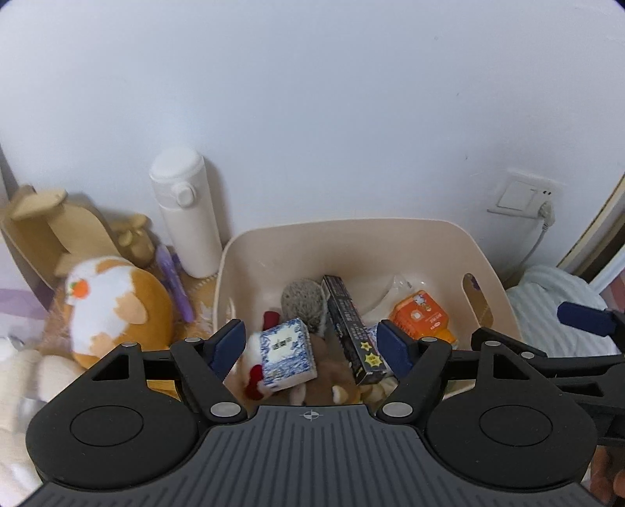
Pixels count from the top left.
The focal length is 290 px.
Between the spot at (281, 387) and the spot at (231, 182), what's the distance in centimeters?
24.4 centimeters

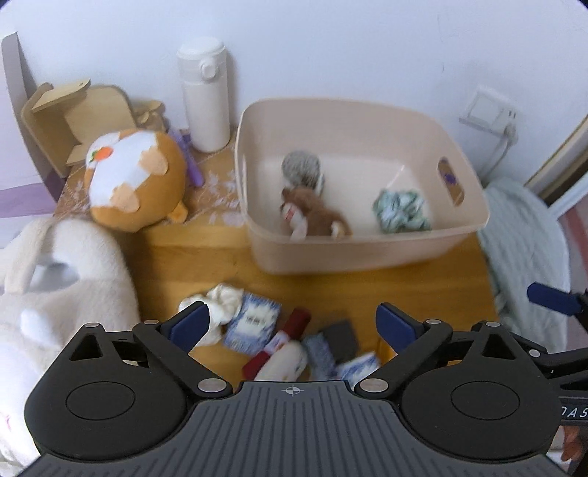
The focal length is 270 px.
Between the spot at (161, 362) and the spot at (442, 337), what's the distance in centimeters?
9.1 centimeters

